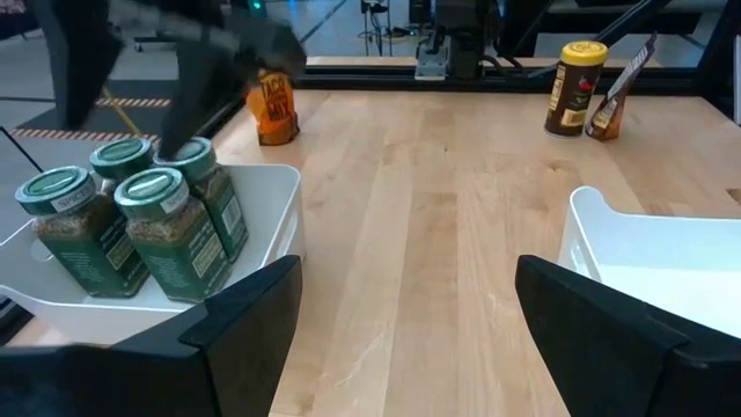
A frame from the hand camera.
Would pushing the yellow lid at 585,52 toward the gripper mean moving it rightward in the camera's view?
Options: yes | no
no
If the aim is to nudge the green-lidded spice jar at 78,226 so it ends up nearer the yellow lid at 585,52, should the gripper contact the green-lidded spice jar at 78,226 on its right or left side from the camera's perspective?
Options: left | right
left
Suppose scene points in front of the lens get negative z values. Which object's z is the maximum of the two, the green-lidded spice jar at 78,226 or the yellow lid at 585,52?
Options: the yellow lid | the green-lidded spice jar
the green-lidded spice jar
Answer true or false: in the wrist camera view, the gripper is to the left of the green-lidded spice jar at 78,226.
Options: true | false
false
